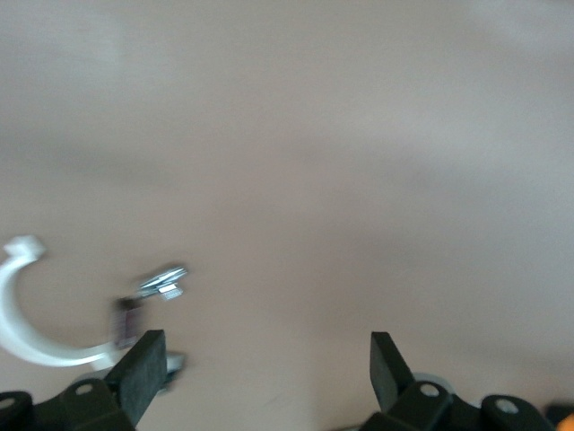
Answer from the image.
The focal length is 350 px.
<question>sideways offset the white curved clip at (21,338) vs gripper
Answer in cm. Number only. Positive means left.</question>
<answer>+33.7</answer>
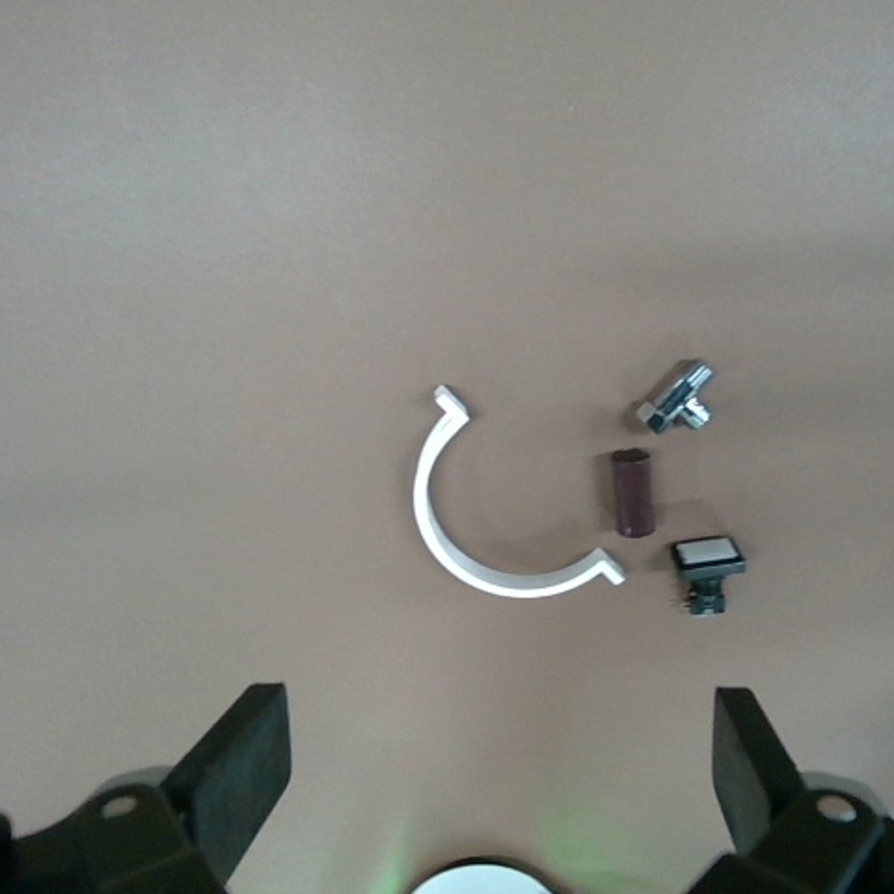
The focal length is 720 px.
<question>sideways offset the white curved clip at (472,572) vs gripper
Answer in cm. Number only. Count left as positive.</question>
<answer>+4.6</answer>
